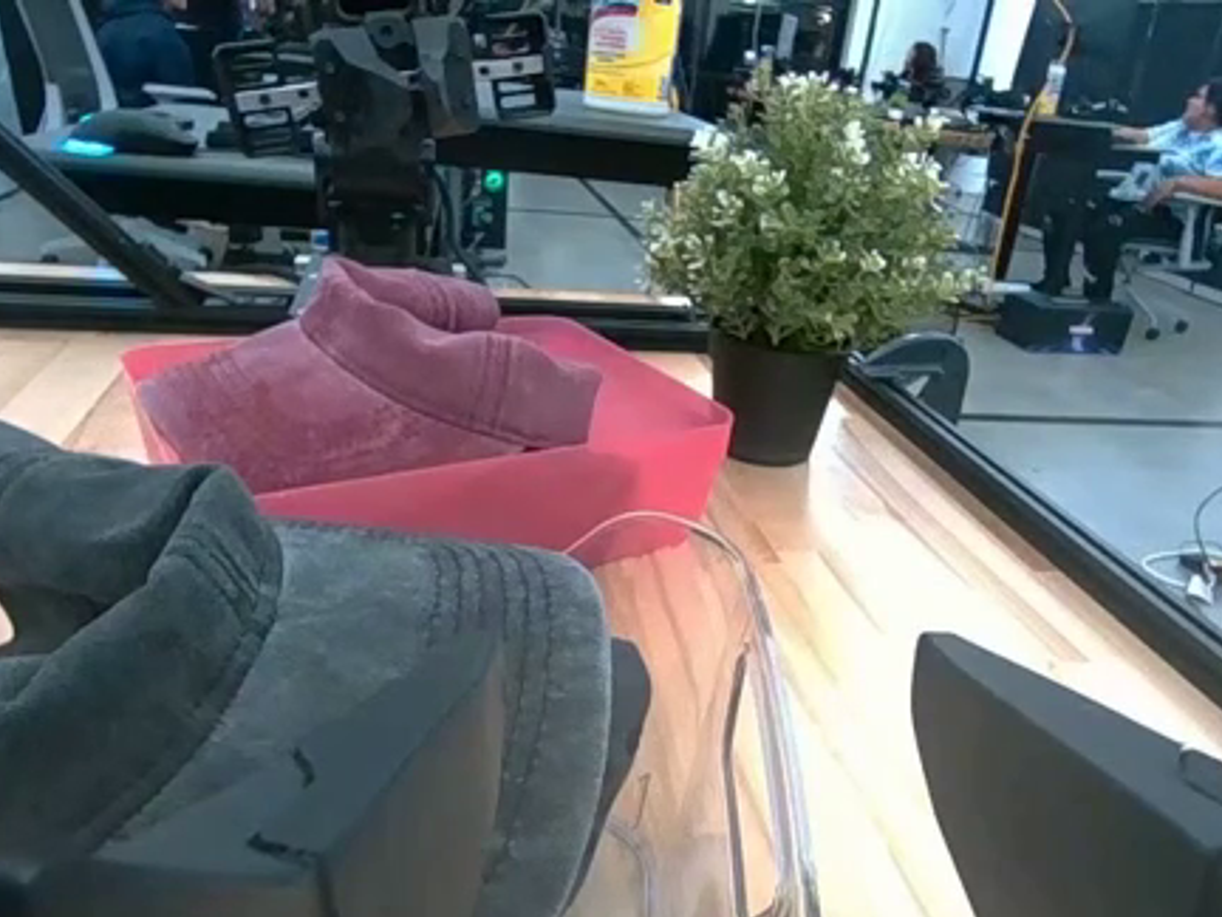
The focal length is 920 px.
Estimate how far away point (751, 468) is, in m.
0.576
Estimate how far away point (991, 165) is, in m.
4.632
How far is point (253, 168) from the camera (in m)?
0.943
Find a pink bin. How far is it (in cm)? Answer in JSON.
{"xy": [536, 496], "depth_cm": 40.1}
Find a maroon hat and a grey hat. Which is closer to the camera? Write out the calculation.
Maroon hat: pixel (352, 394), depth ≈ 39.0 cm
Grey hat: pixel (216, 624), depth ≈ 18.4 cm
Compare the depths: 18.4 < 39.0
Closer: grey hat
